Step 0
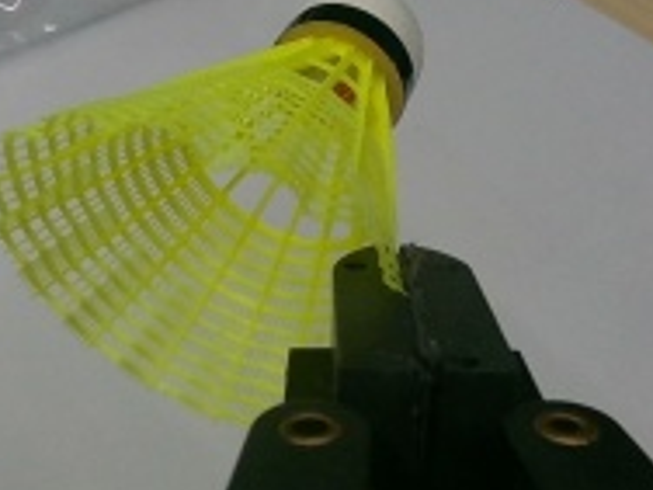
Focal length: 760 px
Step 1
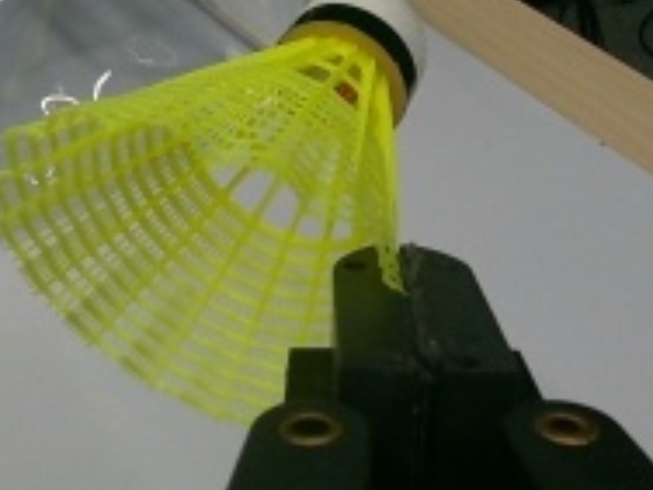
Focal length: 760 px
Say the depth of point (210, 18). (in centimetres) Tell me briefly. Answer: About 43.6 centimeters.
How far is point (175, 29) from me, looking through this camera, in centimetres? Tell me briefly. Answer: I'd say 42.7 centimeters.
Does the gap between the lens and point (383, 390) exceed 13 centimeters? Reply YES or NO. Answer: NO
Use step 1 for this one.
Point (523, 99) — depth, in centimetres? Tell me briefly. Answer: Around 40.1 centimeters.
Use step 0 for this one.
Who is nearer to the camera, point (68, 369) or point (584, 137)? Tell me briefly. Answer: Point (68, 369).
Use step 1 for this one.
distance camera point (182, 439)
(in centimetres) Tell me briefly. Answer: Around 26.4 centimeters.
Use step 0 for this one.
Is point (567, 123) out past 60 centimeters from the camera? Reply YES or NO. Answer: NO
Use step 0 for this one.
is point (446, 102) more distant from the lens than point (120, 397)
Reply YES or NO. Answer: YES
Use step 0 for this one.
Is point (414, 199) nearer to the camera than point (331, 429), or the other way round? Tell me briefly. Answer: Point (331, 429) is nearer.
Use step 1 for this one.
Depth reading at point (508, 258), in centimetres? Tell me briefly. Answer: It's 32.5 centimeters away.
